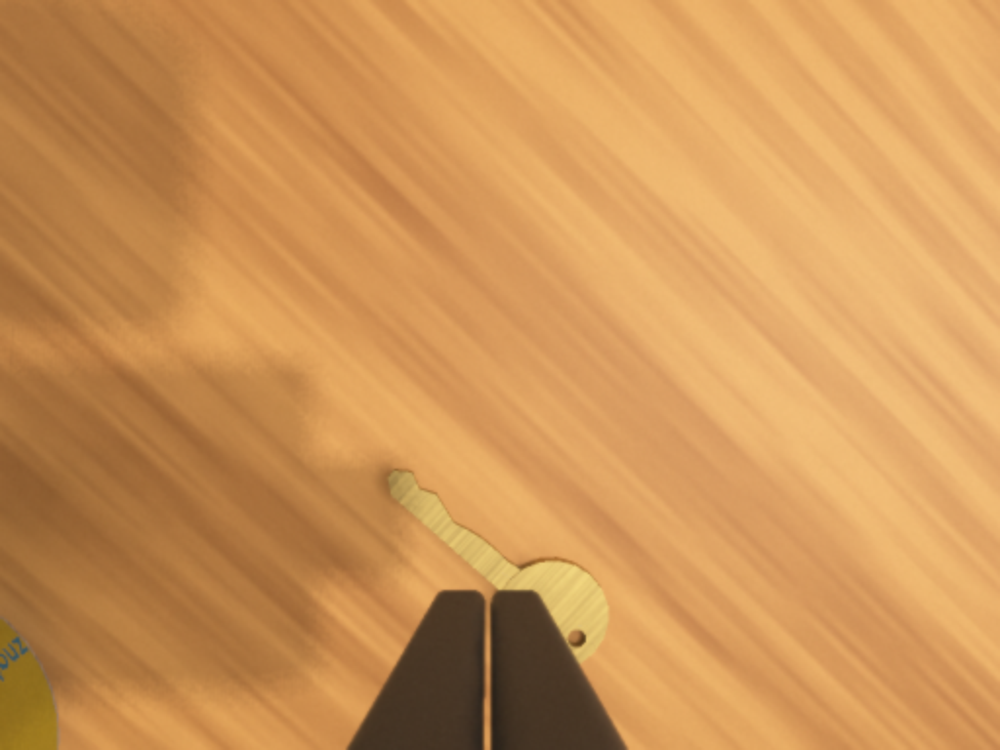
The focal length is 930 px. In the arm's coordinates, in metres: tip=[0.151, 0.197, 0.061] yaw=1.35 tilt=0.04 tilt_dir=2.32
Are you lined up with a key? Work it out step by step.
Key: at (545, 575)
Going straight down, the gripper lands at: (479, 493)
Gap right in the image ≈ 0.014 m
Gap up in the image ≈ -0.017 m
Image right, in the arm's axes = (cos(yaw), sin(yaw)) = (cos(1.35), sin(1.35)) = (0.219, 0.976)
Image up, in the arm's axes = (-sin(yaw), cos(yaw)) = (-0.976, 0.219)
Move = gap right × image right + gap up × image up = 0.014 × (0.219, 0.976) + (-0.017) × (-0.976, 0.219) = (0.020, 0.010) m
Target = tip + move = (0.151, 0.197) + (0.020, 0.010) = (0.171, 0.207) m
Distance to move = √(0.020² + 0.010²) = 0.022 m
Lined up (within 0.02 m)? 0.022 ≥ 0.02, so no
